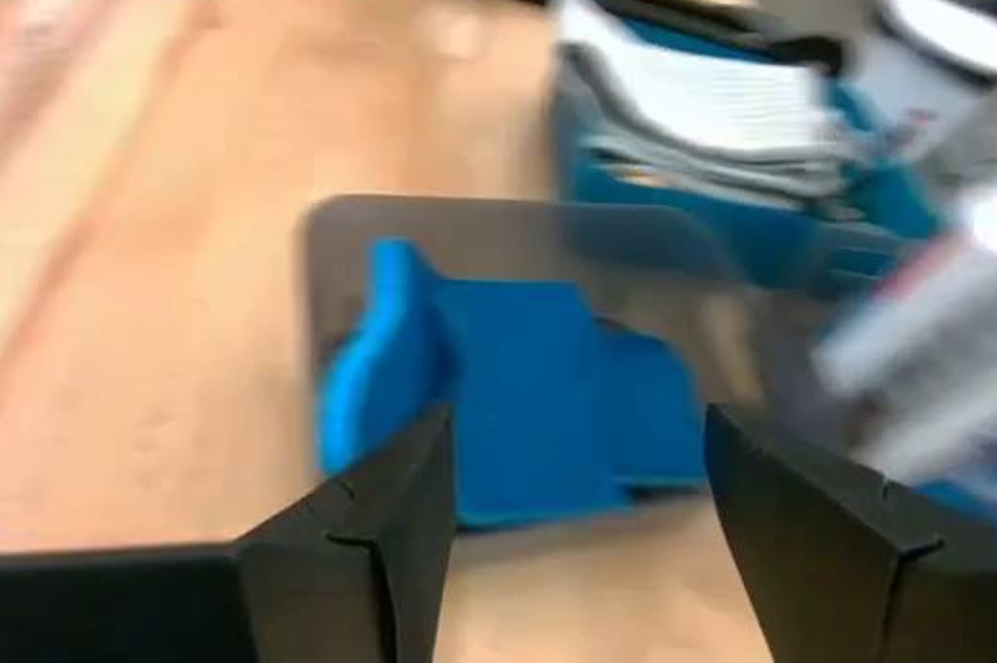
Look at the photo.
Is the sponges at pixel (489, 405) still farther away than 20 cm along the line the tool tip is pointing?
Nope

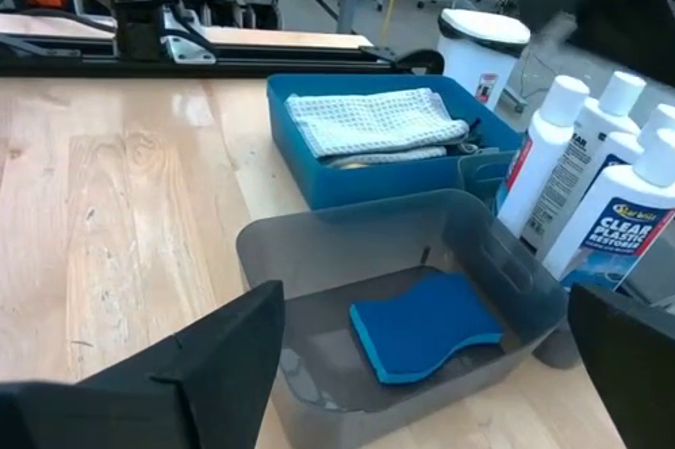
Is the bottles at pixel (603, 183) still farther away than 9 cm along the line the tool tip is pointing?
Yep

